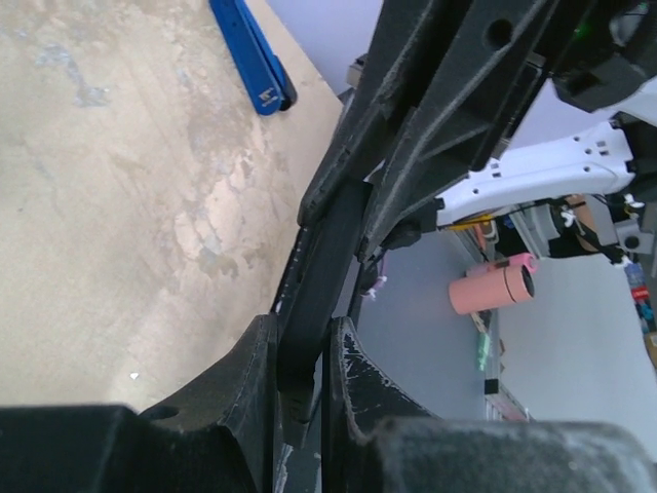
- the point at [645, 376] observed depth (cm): 231.3
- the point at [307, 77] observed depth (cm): 64.9
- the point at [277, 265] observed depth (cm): 48.1
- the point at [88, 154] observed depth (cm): 34.6
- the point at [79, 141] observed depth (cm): 34.3
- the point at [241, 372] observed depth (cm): 9.5
